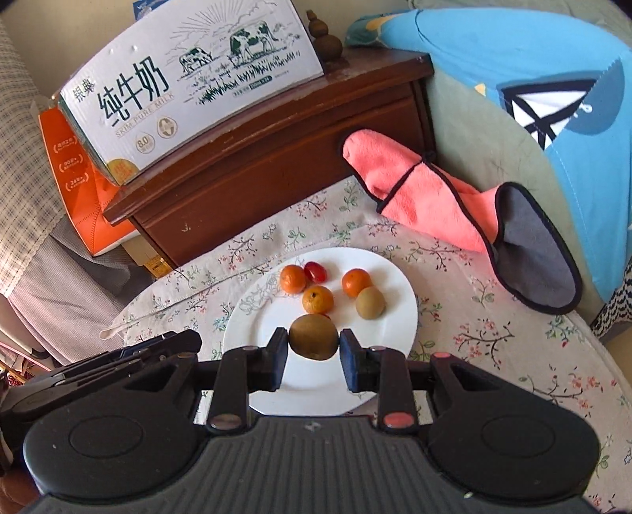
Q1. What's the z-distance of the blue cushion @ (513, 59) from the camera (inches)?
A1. 5.9 in.

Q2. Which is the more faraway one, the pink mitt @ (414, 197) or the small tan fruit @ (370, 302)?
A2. The pink mitt.

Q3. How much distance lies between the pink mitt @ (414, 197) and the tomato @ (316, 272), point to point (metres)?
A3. 0.153 m.

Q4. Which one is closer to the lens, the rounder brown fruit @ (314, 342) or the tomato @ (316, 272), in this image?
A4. The rounder brown fruit.

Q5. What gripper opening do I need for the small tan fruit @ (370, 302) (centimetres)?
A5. 2.8 cm.

